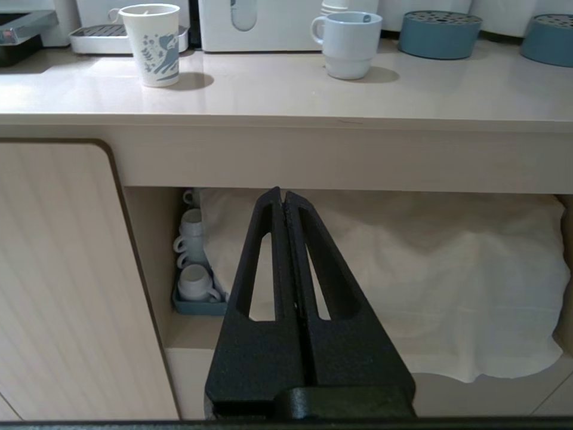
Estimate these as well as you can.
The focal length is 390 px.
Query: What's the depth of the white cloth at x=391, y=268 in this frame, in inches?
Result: ~29.8 in
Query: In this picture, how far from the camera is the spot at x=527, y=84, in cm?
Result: ~57.4 cm
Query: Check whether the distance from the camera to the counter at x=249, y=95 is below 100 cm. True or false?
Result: true
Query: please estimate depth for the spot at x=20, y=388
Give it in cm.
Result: ~82.8 cm
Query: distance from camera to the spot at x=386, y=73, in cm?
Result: ~59.2 cm
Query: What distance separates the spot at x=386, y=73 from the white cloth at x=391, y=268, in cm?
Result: ~35.7 cm
